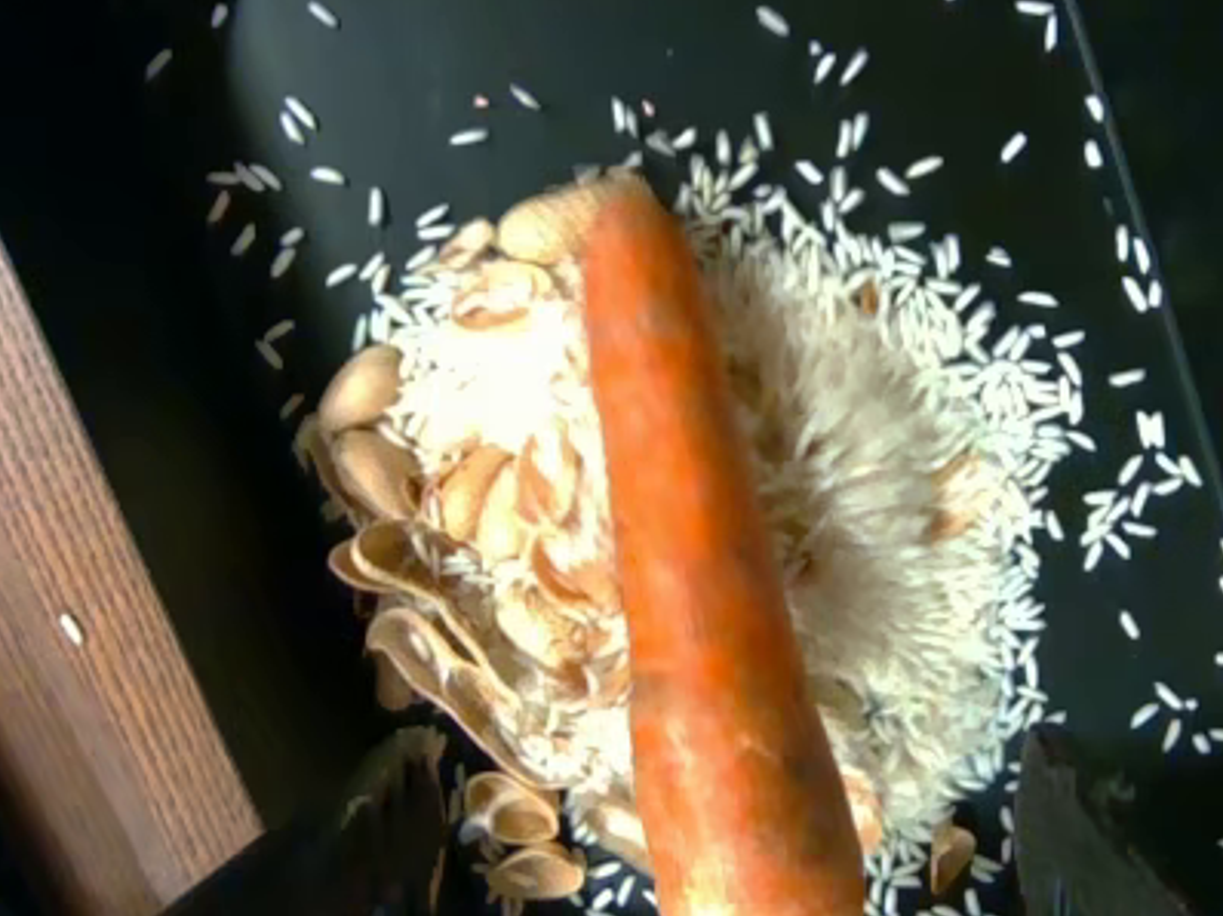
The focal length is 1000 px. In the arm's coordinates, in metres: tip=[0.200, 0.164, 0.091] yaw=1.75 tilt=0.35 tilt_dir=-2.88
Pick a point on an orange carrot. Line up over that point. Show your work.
Orange carrot: pixel (751, 837)
Where the gripper would land: (743, 592)
Offset right in the image ≈ 0.003 m
Offset up in the image ≈ -0.035 m
Image right, in the arm's axes = (cos(yaw), sin(yaw)) = (cos(1.75), sin(1.75)) = (-0.178, 0.984)
Image up, in the arm's axes = (-sin(yaw), cos(yaw)) = (-0.984, -0.178)
Move = offset right · image right + offset up · image up = 0.003 · (-0.178, 0.984) + (-0.035) · (-0.984, -0.178) = (0.034, 0.009) m
New position = tip + move = (0.200, 0.164) + (0.034, 0.009) = (0.234, 0.173) m
Length of the move = √(0.034² + 0.009²) = 0.035 m
Lined up before moving (within 0.02 m)? 0.035 ≥ 0.02, so no
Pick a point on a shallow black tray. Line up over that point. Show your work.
Shallow black tray: pixel (90, 149)
Where the gripper would land: (743, 592)
Offset right in the image ≈ -0.118 m
Offset up in the image ≈ 0.073 m
Image right, in the arm's axes = (cos(yaw), sin(yaw)) = (cos(1.75), sin(1.75)) = (-0.178, 0.984)
Image up, in the arm's axes = (-sin(yaw), cos(yaw)) = (-0.984, -0.178)
Move = offset right · image right + offset up · image up = -0.118 · (-0.178, 0.984) + 0.073 · (-0.984, -0.178) = (-0.051, -0.129) m
New position = tip + move = (0.200, 0.164) + (-0.051, -0.129) = (0.149, 0.035) m
Length of the move = √((-0.051)² + (-0.129)²) = 0.139 m
Lined up before moving (within 0.02 m)? 0.139 ≥ 0.02, so no
